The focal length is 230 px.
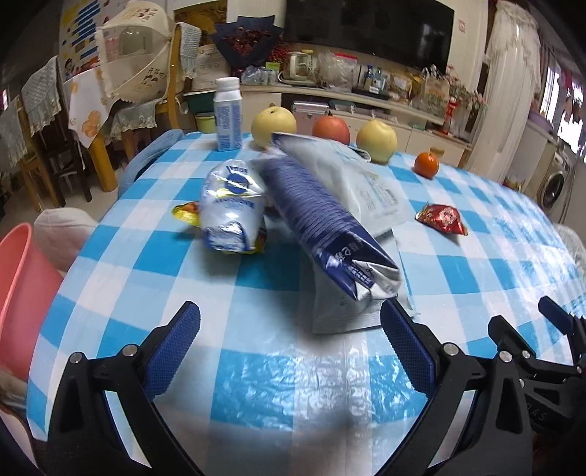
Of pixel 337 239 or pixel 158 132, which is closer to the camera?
pixel 337 239

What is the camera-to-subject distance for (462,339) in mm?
154

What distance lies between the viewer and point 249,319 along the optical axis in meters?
0.17

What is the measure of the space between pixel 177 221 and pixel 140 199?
3.67 inches

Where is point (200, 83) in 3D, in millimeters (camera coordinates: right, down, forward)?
(-590, -1031, 1141)

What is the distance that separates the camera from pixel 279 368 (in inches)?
5.57

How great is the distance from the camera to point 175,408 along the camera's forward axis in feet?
0.35

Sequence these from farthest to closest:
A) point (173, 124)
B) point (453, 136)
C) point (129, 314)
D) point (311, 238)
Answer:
1. point (453, 136)
2. point (173, 124)
3. point (129, 314)
4. point (311, 238)

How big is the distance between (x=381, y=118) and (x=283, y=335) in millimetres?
1483

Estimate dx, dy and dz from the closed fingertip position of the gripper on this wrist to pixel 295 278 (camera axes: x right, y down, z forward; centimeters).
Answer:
(0.6, 0.0, 6.8)

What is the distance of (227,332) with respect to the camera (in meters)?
0.16

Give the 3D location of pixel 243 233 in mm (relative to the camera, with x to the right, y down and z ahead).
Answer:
(-35, -4, 168)

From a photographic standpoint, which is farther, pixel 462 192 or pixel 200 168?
pixel 462 192

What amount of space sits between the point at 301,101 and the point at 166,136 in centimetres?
104.3

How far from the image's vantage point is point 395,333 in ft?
0.29

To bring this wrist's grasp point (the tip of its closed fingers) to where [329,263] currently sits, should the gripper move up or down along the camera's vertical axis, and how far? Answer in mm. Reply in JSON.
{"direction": "up", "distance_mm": 21}

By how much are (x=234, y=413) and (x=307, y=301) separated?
108 mm

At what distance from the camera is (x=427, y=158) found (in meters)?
0.36

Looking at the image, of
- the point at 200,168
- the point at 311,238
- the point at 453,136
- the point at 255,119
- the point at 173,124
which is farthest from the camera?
the point at 453,136

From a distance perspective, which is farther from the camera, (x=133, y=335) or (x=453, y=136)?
(x=453, y=136)

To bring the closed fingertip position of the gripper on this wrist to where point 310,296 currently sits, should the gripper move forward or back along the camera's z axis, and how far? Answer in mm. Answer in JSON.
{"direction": "forward", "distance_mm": 56}

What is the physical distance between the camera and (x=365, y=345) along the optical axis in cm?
15.6

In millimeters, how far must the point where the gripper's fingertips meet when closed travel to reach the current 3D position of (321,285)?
37

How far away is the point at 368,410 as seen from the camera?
119mm

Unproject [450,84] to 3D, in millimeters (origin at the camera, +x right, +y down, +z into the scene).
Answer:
(1214, -1168, 1056)

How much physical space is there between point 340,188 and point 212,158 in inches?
10.31

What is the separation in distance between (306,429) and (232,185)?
7.97 inches
